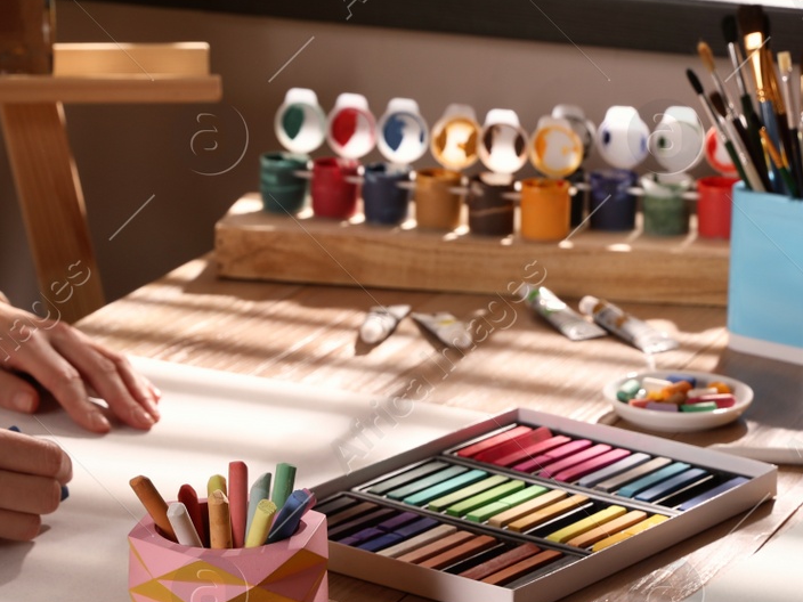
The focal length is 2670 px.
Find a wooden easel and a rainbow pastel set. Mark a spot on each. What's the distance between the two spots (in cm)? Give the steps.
Wooden easel: pixel (24, 131), depth ≈ 212.2 cm
Rainbow pastel set: pixel (528, 507), depth ≈ 148.4 cm
Offset across the image ≈ 46.3 cm
Depth offset = 212.2 − 148.4 = 63.8 cm
Straight-line distance = √(offset across the image² + depth offset²) = √(46.3² + 63.8²) = 78.8 cm
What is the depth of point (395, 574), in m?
1.404
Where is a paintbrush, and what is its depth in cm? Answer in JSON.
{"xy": [769, 91], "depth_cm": 172.9}
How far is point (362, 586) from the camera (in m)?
1.413
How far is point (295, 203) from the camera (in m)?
1.995
